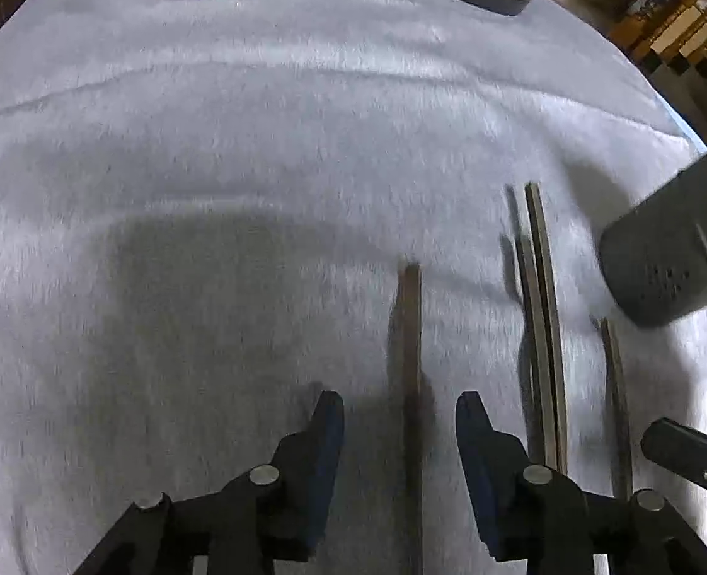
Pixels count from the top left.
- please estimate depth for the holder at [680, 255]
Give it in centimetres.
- 14.0 cm
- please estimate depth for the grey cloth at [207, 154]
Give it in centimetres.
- 15.7 cm
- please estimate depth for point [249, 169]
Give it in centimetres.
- 15.9 cm
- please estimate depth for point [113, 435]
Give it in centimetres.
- 10.7 cm
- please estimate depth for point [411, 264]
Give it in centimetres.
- 15.9 cm
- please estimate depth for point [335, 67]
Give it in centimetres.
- 20.1 cm
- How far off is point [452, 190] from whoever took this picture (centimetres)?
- 18.3 cm
